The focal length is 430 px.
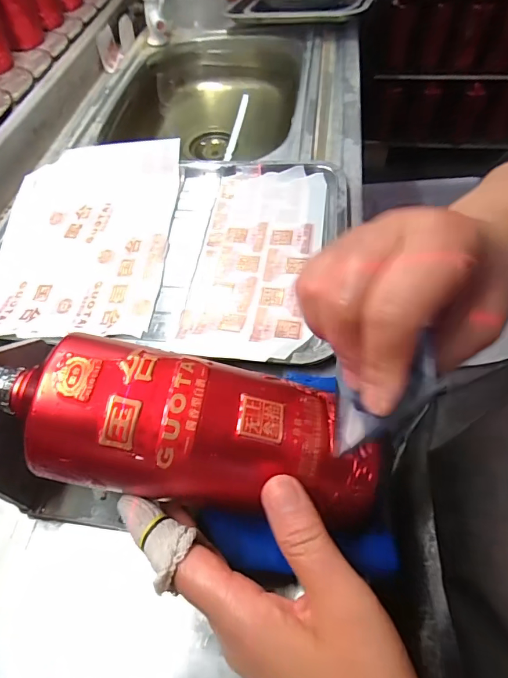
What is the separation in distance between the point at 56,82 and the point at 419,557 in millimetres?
765

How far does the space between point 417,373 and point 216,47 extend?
856 millimetres

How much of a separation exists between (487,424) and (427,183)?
109.1 centimetres

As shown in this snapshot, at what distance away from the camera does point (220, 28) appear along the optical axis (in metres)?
0.803

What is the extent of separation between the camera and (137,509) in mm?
223

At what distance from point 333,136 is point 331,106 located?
3.14 inches

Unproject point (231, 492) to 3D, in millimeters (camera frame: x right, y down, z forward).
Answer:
(-14, 79, 224)

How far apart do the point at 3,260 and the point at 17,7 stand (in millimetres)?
563

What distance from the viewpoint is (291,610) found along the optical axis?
0.626 feet

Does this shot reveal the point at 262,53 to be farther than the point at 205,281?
Yes

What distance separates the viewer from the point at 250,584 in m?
0.197

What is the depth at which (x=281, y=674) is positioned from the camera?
17.9cm

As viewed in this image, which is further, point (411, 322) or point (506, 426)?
point (506, 426)

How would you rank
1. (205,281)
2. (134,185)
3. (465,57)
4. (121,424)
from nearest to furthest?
(121,424)
(205,281)
(134,185)
(465,57)

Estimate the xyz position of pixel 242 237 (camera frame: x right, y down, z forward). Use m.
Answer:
(-0.016, -0.112, 0.466)

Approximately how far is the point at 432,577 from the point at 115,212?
45.9 centimetres

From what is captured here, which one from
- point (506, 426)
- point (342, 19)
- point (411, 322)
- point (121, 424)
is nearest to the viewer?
point (411, 322)

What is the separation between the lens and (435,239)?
179 mm

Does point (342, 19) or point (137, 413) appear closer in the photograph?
point (137, 413)

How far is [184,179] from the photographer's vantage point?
52.3 cm

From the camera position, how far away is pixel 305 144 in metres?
0.553

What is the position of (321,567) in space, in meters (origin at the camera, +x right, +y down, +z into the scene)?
(0.026, 0.095, 0.186)

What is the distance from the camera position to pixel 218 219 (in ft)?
1.587
